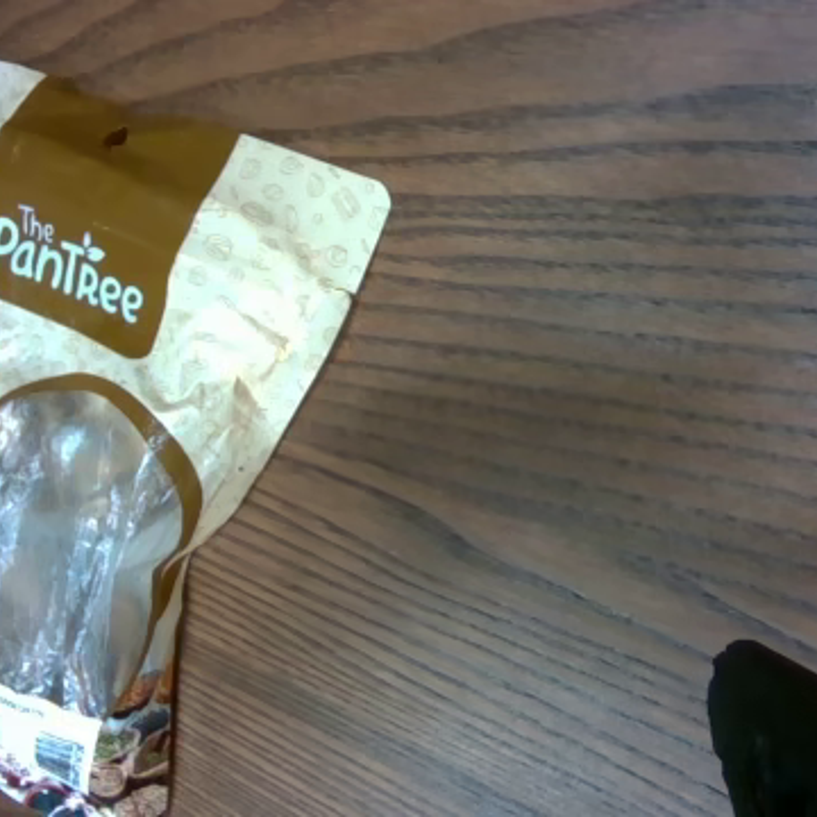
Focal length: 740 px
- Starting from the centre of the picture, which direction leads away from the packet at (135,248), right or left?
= right
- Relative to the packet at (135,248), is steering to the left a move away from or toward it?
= toward
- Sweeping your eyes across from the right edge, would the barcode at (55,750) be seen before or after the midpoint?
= after
